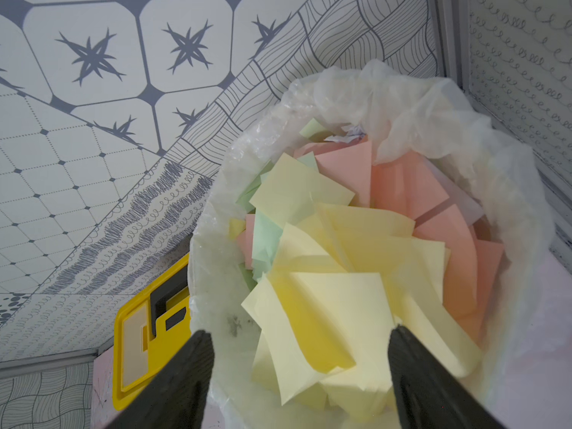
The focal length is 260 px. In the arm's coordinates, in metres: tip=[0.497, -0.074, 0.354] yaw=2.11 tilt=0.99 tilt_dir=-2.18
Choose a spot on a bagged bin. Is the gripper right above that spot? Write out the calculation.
Bagged bin: pixel (411, 114)
Spot straight below the gripper: (344, 335)
Gap right in the picture ~ 0.049 m
Gap up in the picture ~ 0.102 m
Picture right, in the arm's axes = (cos(yaw), sin(yaw)) = (cos(2.11), sin(2.11)) = (-0.513, 0.858)
Picture up, in the arm's axes = (-sin(yaw), cos(yaw)) = (-0.858, -0.513)
Move = gap right * picture right + gap up * picture up = 0.049 * (-0.513, 0.858) + 0.102 * (-0.858, -0.513) = (-0.113, -0.010) m
Target = tip + move = (0.497, -0.074) + (-0.113, -0.010) = (0.384, -0.084) m
Distance to move = sqrt((-0.113)**2 + (-0.010)**2) = 0.113 m
Lined up (within 0.02 m)? 0.113 >= 0.02, so no
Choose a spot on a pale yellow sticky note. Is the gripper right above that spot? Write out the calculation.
Pale yellow sticky note: pixel (348, 296)
Spot straight below the gripper: (344, 335)
Gap right in the picture ~ 0.006 m
Gap up in the picture ~ 0.016 m
Picture right, in the arm's axes = (cos(yaw), sin(yaw)) = (cos(2.11), sin(2.11)) = (-0.513, 0.858)
Picture up, in the arm's axes = (-sin(yaw), cos(yaw)) = (-0.858, -0.513)
Move = gap right * picture right + gap up * picture up = 0.006 * (-0.513, 0.858) + 0.016 * (-0.858, -0.513) = (-0.017, -0.003) m
Target = tip + move = (0.497, -0.074) + (-0.017, -0.003) = (0.480, -0.077) m
Distance to move = sqrt((-0.017)**2 + (-0.003)**2) = 0.017 m
Lined up (within 0.02 m)? 0.017 < 0.02, so yes
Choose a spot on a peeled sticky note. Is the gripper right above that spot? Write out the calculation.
Peeled sticky note: pixel (345, 165)
Spot straight below the gripper: (344, 335)
Gap right in the picture ~ -0.003 m
Gap up in the picture ~ 0.104 m
Picture right, in the arm's axes = (cos(yaw), sin(yaw)) = (cos(2.11), sin(2.11)) = (-0.513, 0.858)
Picture up, in the arm's axes = (-sin(yaw), cos(yaw)) = (-0.858, -0.513)
Move = gap right * picture right + gap up * picture up = -0.003 * (-0.513, 0.858) + 0.104 * (-0.858, -0.513) = (-0.088, -0.056) m
Target = tip + move = (0.497, -0.074) + (-0.088, -0.056) = (0.409, -0.130) m
Distance to move = sqrt((-0.088)**2 + (-0.056)**2) = 0.104 m
Lined up (within 0.02 m)? 0.104 >= 0.02, so no
